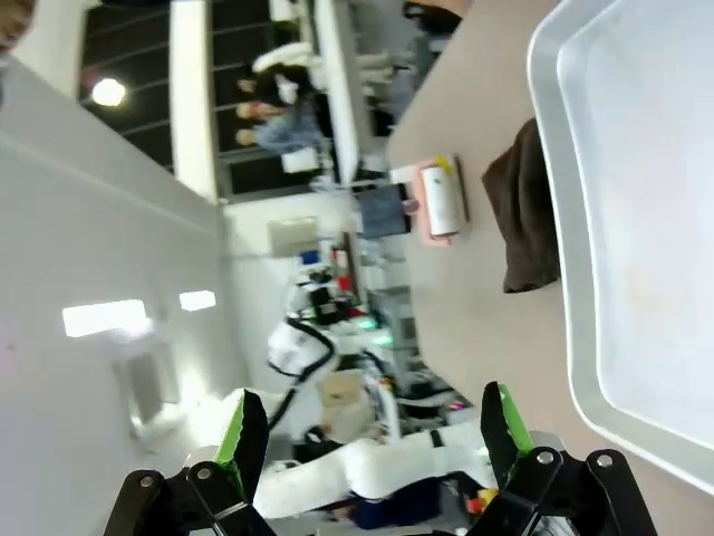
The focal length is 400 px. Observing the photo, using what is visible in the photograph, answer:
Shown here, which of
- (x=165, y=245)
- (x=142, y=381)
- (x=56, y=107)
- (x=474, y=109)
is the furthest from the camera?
(x=165, y=245)

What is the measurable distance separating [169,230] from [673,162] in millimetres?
4260

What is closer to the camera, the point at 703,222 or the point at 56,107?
the point at 703,222

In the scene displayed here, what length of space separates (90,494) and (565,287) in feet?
8.347

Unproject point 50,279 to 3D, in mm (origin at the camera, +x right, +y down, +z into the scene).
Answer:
(-1775, 21, 1890)

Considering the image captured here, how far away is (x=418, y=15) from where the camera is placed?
1973 millimetres

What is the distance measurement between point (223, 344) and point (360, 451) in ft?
14.620

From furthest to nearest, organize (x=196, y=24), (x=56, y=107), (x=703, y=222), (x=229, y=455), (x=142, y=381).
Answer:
(x=196, y=24) → (x=142, y=381) → (x=56, y=107) → (x=703, y=222) → (x=229, y=455)

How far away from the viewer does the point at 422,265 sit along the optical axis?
93.7cm

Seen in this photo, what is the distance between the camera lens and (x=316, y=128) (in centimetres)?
408.0

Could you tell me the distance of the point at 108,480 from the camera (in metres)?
1.953

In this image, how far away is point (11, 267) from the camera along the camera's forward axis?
1.546 metres

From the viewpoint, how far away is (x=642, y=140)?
0.232 metres

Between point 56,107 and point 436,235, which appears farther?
point 56,107

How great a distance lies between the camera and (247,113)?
4248mm

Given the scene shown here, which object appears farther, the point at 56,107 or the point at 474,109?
the point at 56,107

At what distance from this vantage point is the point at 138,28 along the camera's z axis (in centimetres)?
465.0

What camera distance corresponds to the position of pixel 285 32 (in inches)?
208.40

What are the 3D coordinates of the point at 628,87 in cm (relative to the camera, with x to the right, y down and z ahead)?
(20.0, -13.9, 23.0)

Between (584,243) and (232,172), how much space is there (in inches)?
237.45

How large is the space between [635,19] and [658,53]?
0.108 feet

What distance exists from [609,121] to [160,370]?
3520 mm

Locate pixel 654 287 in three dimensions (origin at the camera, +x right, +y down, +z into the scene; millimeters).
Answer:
(222, 9, 247)
